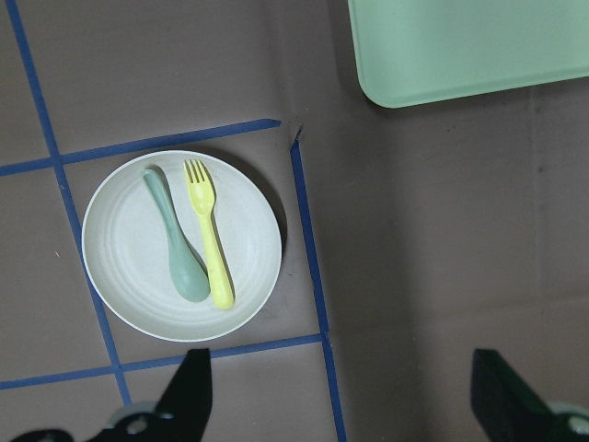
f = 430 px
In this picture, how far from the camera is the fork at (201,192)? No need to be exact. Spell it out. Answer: forty-four centimetres
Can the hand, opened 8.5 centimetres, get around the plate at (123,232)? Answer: no
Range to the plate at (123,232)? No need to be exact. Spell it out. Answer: forty-five centimetres
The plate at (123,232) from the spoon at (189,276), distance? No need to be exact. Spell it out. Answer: eight centimetres
